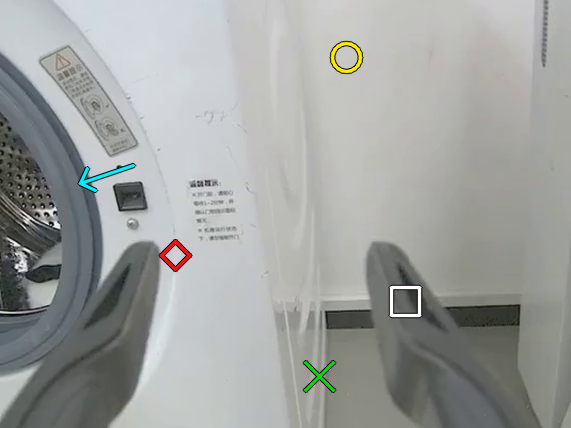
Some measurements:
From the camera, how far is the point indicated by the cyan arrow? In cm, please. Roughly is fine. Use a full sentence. The distance from the camera to the point indicated by the cyan arrow comes out to 39cm.
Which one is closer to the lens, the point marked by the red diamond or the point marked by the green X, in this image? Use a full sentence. Out of the point marked by the red diamond and the point marked by the green X, closest to the camera is the point marked by the red diamond.
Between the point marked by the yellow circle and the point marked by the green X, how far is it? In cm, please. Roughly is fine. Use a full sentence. The actual distance between the point marked by the green X and the point marked by the yellow circle is close to 49cm.
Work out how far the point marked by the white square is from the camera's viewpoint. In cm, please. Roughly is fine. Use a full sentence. Measured from the camera, the point marked by the white square is 10cm away.
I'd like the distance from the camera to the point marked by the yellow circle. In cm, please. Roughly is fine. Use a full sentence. The point marked by the yellow circle sits 82cm from the camera.
